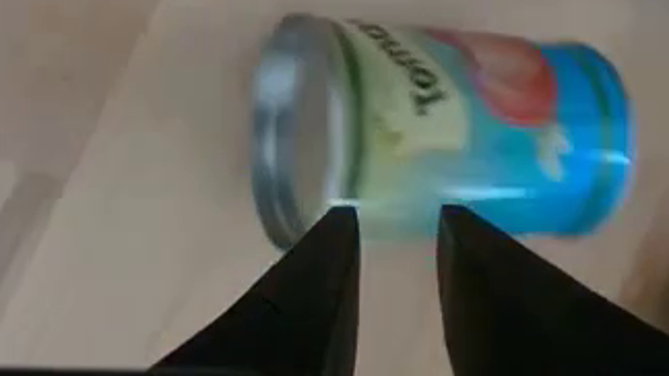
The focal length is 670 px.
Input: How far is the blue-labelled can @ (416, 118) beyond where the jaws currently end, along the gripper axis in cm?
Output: 6.1 cm
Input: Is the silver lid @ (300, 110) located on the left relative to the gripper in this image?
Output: yep
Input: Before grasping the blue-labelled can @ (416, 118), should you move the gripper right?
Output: yep
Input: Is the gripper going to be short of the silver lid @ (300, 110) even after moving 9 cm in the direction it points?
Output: nope
